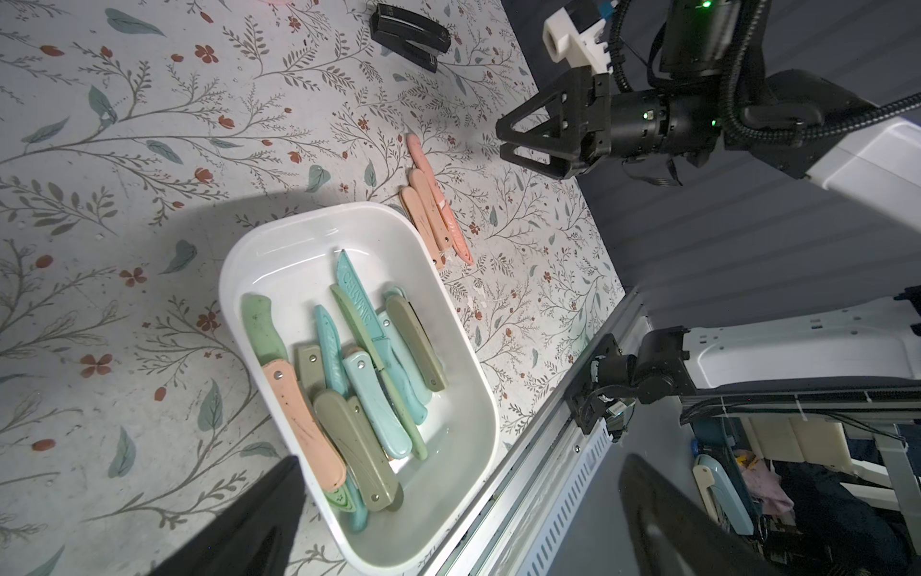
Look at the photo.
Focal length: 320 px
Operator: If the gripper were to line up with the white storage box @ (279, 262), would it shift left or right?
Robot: Easy: left.
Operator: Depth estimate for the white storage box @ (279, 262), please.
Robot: 269 millimetres or so.
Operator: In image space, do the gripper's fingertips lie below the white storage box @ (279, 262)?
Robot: Yes.
